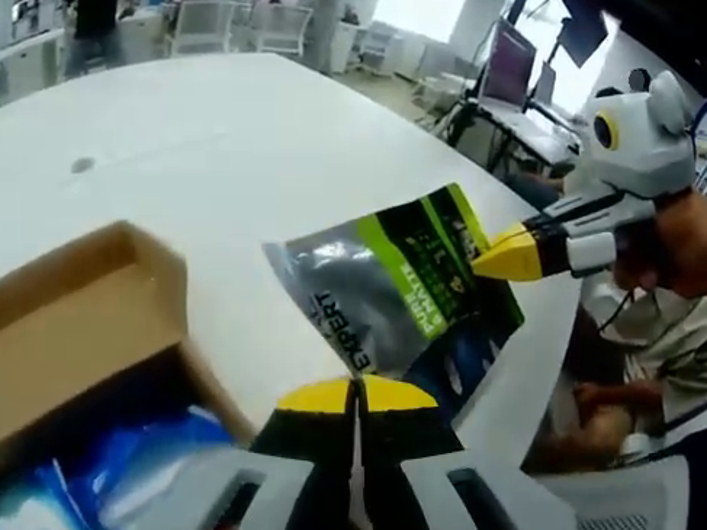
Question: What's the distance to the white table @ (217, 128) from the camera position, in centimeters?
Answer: 43.6 cm

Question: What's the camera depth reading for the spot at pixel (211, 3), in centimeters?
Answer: 148.7 cm

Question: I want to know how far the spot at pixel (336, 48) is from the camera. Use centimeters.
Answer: 325.8 cm

